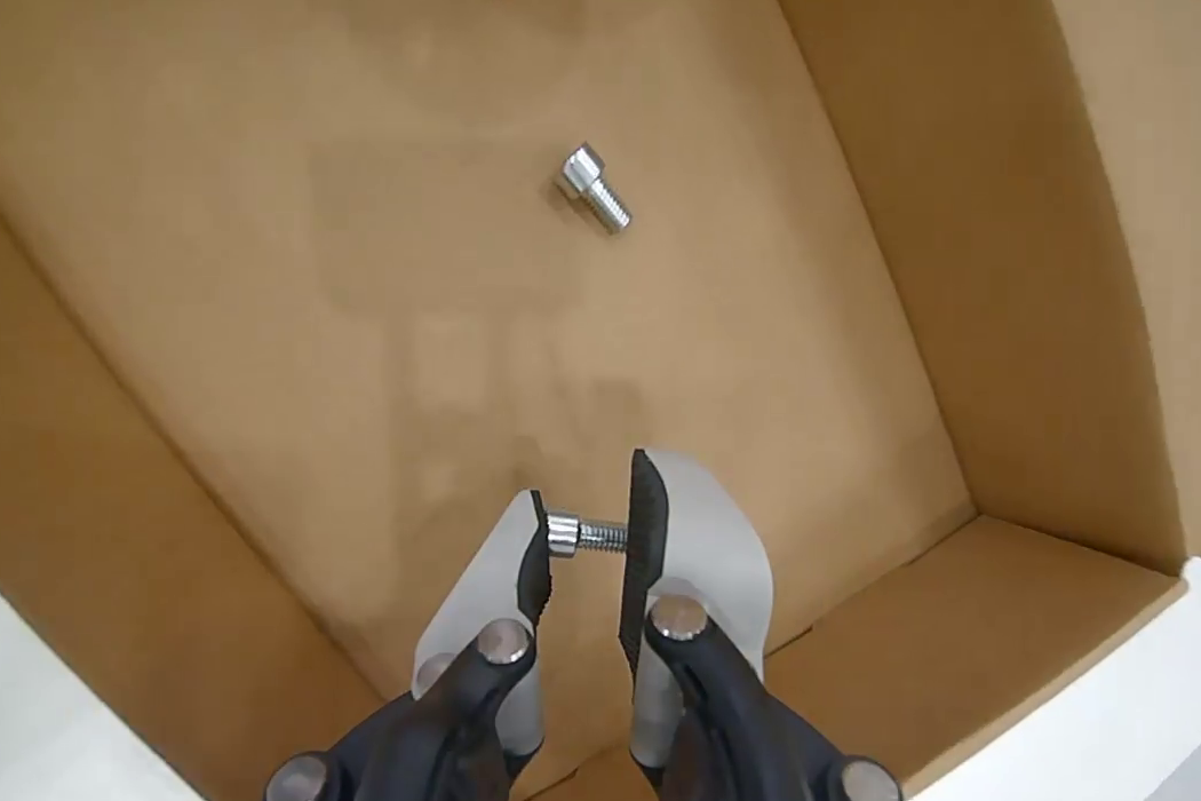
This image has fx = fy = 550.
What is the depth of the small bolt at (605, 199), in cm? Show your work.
Real span ≈ 2.3 cm
Edge pixels: (566, 160), (629, 223)
Span in pixels = √((629 − 566)² + (223 − 160)²) = 89 px
Distance = focal length × real span ÷ span in pixels = 550 × 2.3 ÷ 89 = 14.2 cm
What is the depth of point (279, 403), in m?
0.153
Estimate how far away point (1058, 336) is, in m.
0.138
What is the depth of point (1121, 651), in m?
0.222
